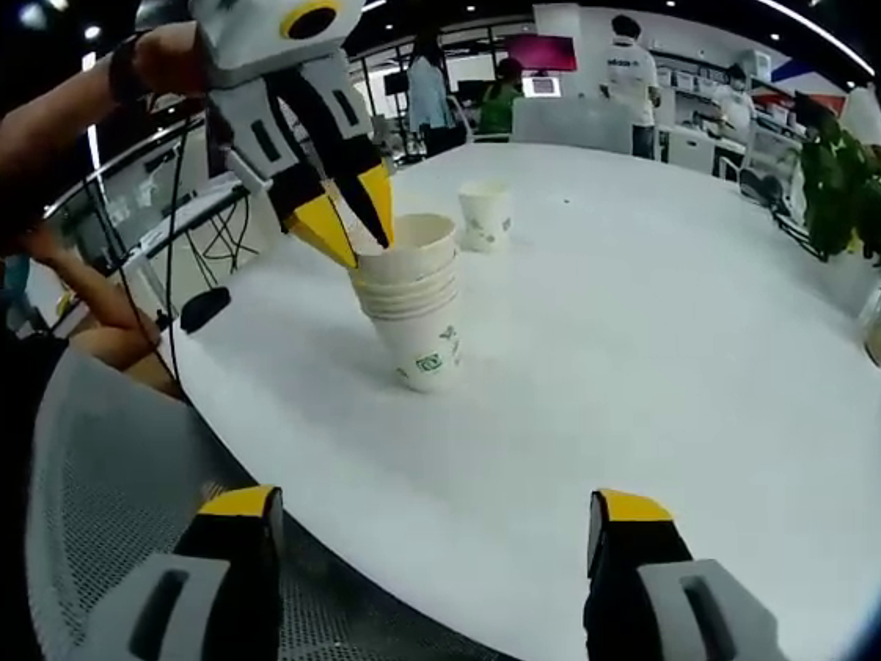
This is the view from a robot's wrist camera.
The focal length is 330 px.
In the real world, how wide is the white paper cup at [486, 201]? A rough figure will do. 6 centimetres
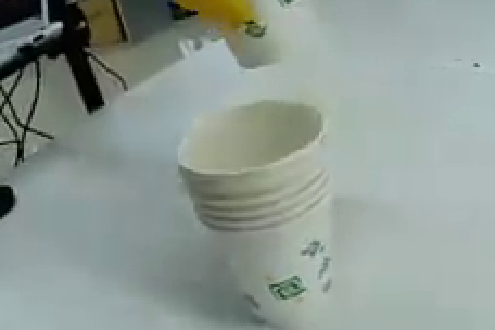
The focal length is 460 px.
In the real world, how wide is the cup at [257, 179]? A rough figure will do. 6 centimetres
